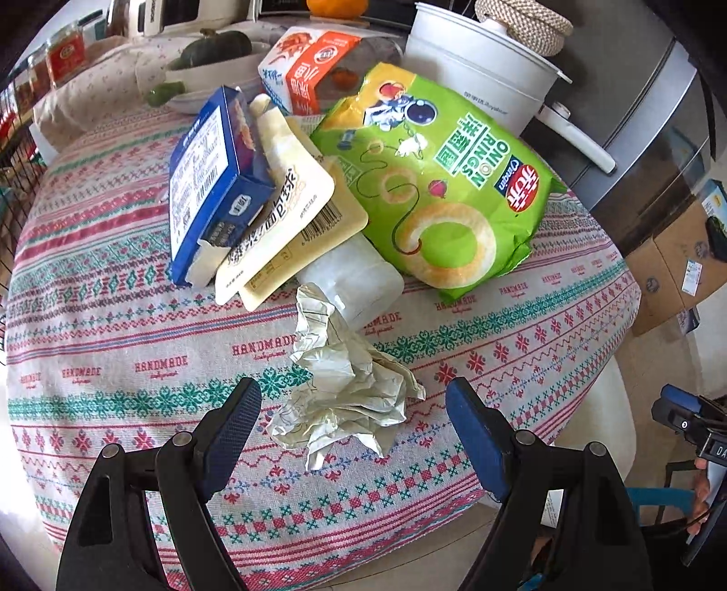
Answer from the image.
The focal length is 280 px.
(1) Please tell me the depth of pixel <232, 419> as seen from the camera.
Solution: approximately 8.1 cm
(2) Please tell me the depth of pixel <456, 364> as seen from the camera.
Solution: approximately 18.7 cm
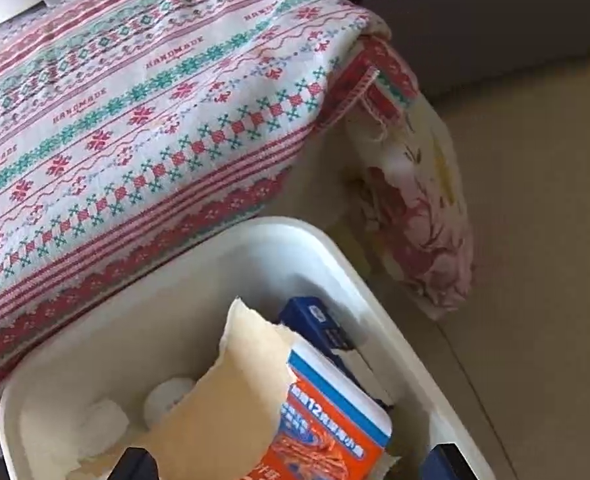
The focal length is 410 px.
(3) Please tell me the depth of pixel <118, 329> as seen from the camera.
Solution: approximately 25.0 cm
(4) Please tell me the depth of pixel <457, 83> as seen from the camera.
Solution: approximately 57.6 cm
